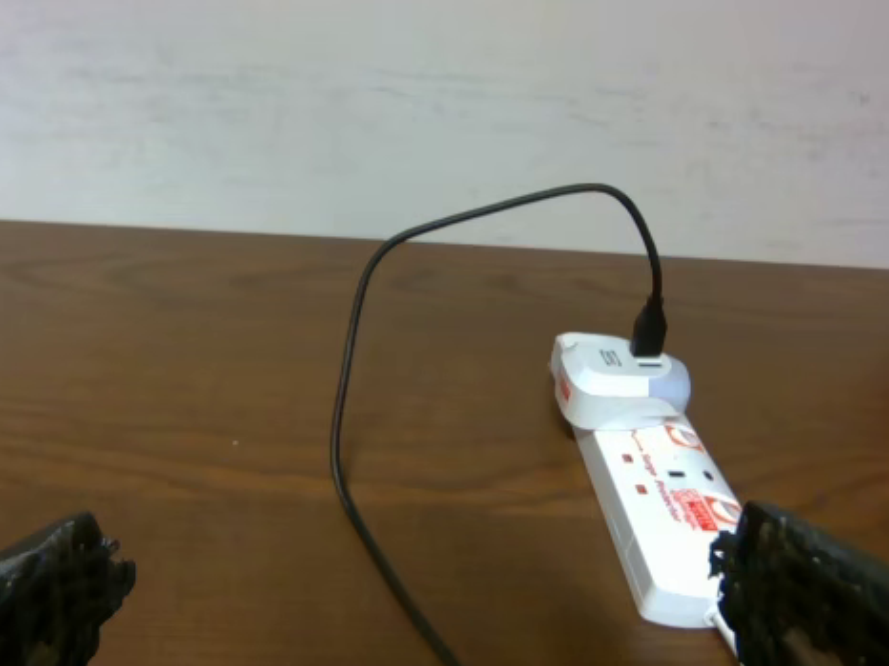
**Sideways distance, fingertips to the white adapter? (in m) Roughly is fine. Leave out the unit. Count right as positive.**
+0.12

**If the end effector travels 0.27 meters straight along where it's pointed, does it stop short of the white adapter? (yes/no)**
No

